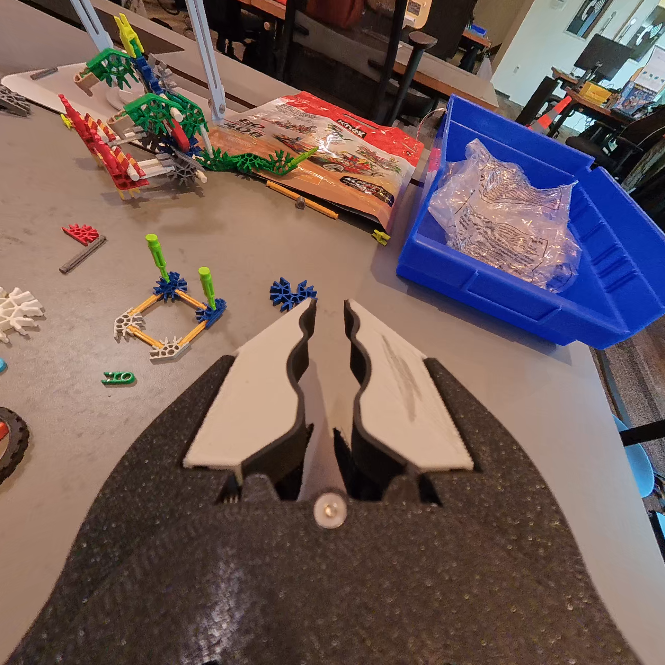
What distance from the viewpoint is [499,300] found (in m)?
0.247

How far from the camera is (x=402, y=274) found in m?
0.272

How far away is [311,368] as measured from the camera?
195 mm

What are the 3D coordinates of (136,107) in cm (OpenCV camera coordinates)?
(-13.5, -15.4, 19.2)

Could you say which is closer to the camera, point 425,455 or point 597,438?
point 425,455

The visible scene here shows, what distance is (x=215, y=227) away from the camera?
25.0cm

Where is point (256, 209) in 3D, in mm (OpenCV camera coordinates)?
(-77, -124, 281)

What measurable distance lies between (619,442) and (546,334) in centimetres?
10.2

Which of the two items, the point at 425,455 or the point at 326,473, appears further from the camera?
the point at 326,473

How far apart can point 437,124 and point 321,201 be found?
384.3 centimetres

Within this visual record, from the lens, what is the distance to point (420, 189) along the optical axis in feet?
1.187

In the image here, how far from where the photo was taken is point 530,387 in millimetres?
240

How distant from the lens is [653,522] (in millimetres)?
793

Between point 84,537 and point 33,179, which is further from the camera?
point 33,179

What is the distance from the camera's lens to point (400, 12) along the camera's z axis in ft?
2.996

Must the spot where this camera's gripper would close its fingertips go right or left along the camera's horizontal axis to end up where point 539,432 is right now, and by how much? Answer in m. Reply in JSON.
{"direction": "right", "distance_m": 0.158}

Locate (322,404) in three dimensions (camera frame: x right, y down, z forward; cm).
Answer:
(-0.7, 4.6, 18.1)

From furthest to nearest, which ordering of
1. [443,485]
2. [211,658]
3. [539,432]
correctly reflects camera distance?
[539,432]
[443,485]
[211,658]

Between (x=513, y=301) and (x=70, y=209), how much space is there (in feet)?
1.209

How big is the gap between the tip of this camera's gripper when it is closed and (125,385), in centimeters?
12.5

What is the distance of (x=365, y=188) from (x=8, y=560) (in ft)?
1.262

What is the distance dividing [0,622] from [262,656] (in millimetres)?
141

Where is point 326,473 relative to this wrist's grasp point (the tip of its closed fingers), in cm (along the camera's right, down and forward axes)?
(-0.4, 9.5, 0.5)

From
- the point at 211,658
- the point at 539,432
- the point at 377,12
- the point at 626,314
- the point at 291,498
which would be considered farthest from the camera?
the point at 377,12

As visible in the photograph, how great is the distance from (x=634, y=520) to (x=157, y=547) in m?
0.292

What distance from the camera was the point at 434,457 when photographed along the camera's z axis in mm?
65

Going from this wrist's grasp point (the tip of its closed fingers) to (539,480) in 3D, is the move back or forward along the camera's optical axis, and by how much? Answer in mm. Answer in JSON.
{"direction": "back", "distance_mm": 92}
